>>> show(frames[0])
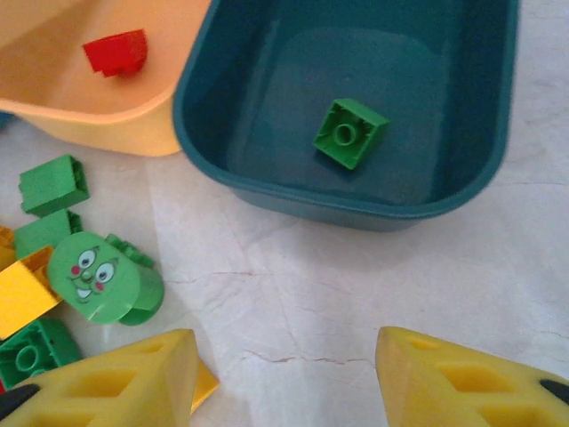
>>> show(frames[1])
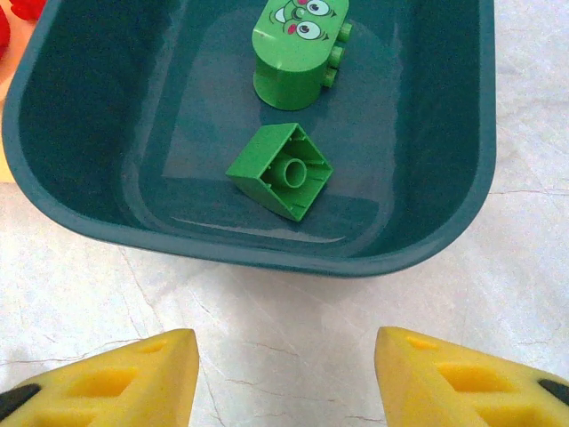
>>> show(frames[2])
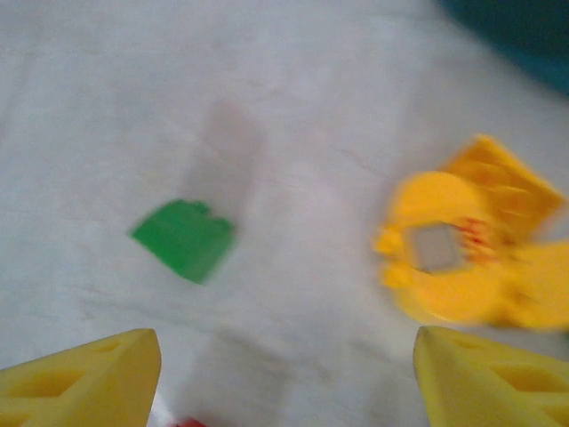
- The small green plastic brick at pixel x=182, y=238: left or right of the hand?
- left
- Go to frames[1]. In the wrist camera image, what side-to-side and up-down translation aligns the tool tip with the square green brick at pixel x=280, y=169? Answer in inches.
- left: 0.1 in; up: 0.9 in
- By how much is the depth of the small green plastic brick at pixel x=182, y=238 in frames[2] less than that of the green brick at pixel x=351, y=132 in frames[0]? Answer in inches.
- 2.5 in
